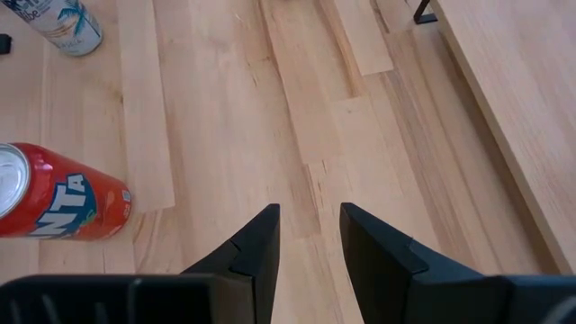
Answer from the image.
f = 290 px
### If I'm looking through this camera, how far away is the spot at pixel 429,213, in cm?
29.7 cm or so.

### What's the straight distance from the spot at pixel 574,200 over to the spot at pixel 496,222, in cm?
About 6.3 cm.

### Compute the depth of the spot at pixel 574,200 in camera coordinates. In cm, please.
Estimated at 25.5 cm.

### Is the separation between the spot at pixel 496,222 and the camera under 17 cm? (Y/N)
N.

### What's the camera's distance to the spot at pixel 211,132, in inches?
Roughly 12.8 in from the viewpoint.

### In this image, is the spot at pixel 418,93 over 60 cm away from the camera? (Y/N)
N.

